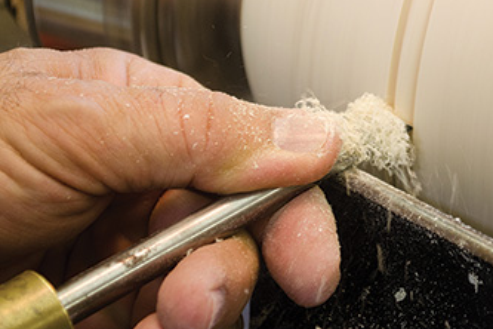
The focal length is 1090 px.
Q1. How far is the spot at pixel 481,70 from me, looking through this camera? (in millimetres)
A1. about 298mm

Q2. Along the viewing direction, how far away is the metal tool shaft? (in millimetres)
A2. about 279mm

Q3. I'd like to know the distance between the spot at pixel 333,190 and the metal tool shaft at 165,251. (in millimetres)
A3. about 55mm

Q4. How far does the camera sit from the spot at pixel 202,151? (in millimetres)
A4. about 293mm

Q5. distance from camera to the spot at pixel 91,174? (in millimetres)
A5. about 300mm

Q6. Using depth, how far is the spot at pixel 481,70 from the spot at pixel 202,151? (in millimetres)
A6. about 79mm

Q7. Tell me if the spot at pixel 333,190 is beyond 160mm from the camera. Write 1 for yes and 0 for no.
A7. 1

